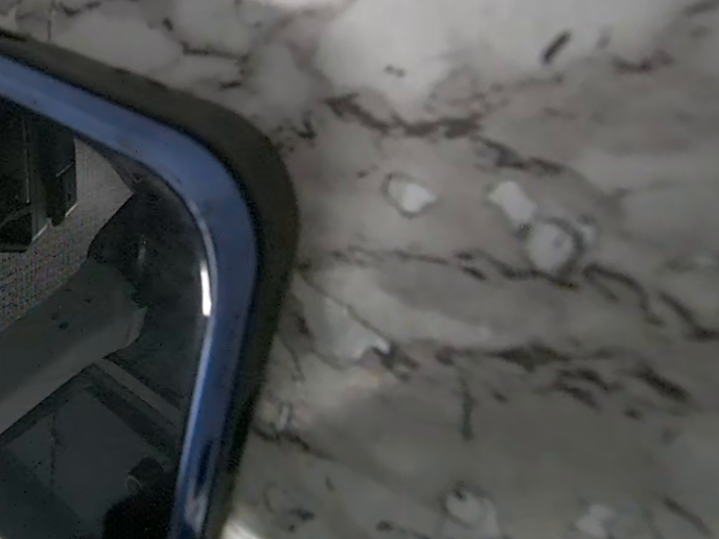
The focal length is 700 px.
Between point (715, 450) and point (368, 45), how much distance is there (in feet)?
0.162

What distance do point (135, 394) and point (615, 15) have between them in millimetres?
63

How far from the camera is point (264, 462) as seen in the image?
0.102m

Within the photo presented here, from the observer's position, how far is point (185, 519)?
0.283 feet

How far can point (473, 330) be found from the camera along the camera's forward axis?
0.281ft

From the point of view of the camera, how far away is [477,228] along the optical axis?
0.081 m

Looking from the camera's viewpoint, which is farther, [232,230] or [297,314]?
[297,314]

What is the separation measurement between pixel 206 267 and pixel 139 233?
0.013 meters

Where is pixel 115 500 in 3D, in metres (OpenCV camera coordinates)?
(-0.032, 0.029, 0.091)

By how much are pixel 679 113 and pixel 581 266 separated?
1.6 cm

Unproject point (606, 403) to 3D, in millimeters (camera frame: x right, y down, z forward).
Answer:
(23, 12, 84)

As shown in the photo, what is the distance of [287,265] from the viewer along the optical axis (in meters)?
0.087

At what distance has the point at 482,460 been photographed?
0.091m

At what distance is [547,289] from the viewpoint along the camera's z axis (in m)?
0.082

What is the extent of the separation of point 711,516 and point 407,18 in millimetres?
55

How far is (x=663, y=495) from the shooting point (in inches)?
3.37

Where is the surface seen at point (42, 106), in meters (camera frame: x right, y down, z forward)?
(-0.036, -0.017, 0.073)

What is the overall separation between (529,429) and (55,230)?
0.059 meters

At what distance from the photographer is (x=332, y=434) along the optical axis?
0.097m
